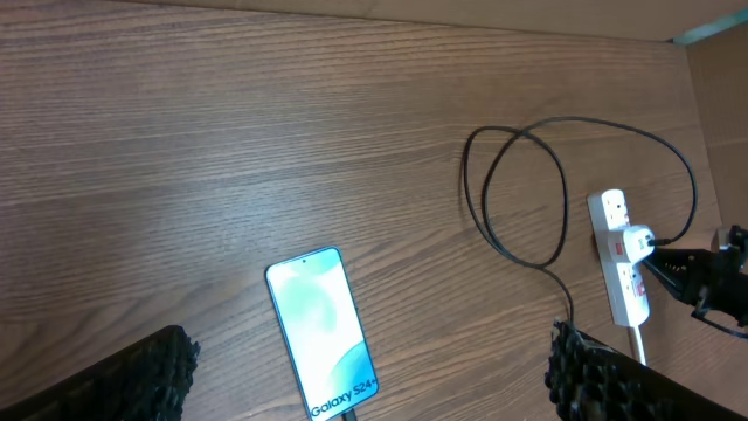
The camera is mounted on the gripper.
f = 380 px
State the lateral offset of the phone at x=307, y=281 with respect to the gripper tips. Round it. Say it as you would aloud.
Six centimetres to the left.
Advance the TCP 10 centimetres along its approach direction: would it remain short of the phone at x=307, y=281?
Yep.
